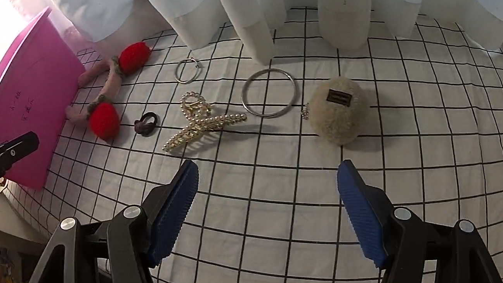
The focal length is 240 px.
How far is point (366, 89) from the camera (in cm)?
28.4
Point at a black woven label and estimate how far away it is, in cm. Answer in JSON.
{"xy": [336, 97], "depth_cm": 24.0}
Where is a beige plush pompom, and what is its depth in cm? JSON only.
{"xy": [339, 123], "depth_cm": 22.9}
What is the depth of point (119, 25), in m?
0.370
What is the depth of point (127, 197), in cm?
26.5
